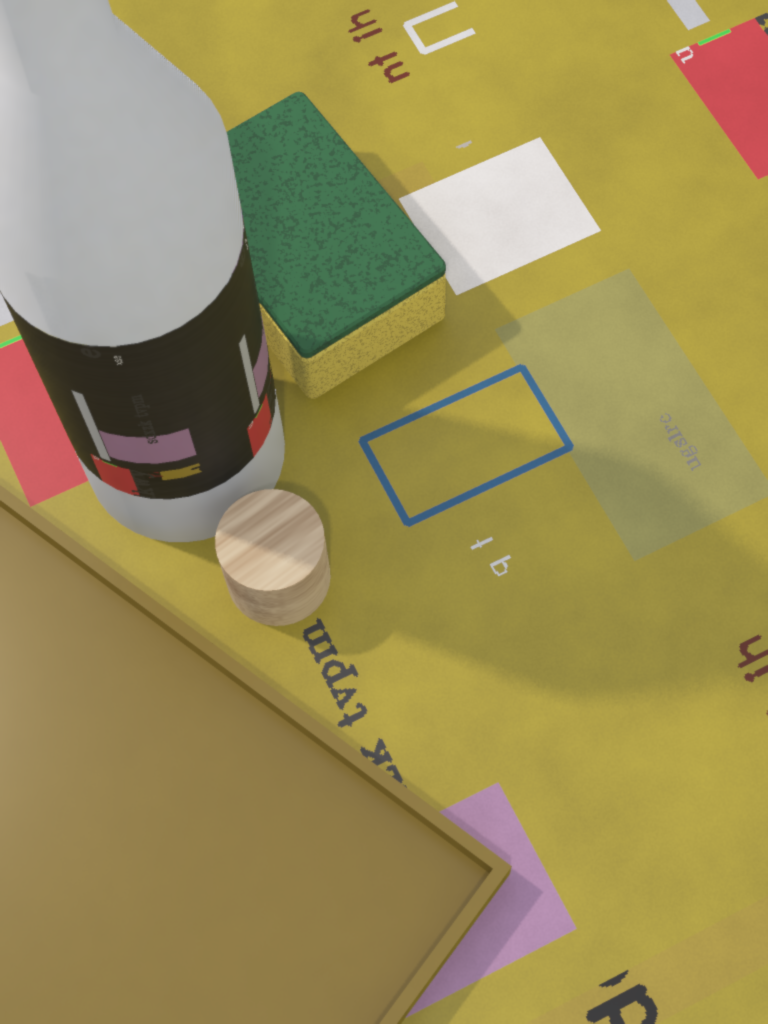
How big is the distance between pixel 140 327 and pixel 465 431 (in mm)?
190

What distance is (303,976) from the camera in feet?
1.79

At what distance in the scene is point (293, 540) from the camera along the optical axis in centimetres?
57.0

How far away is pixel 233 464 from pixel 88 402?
7.3cm

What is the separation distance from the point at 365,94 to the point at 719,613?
0.873 ft

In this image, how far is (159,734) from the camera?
0.58 metres

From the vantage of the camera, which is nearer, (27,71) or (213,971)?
(27,71)

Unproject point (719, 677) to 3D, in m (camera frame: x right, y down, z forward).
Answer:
(0.120, 0.059, 0.584)

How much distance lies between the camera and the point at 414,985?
20.92 inches

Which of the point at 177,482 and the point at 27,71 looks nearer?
the point at 27,71

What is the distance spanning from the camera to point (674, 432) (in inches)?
24.53

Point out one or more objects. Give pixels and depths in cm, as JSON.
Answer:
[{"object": "sponge", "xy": [328, 248], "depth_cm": 61.3}]

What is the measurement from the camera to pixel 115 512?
23.78 inches

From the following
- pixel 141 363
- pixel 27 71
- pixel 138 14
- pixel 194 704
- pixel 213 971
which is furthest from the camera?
pixel 138 14

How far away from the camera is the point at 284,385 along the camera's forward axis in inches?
25.02

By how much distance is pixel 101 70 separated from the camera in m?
0.40

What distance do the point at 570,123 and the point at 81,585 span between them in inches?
10.94

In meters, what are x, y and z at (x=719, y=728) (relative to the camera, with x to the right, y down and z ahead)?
(0.118, 0.076, 0.577)
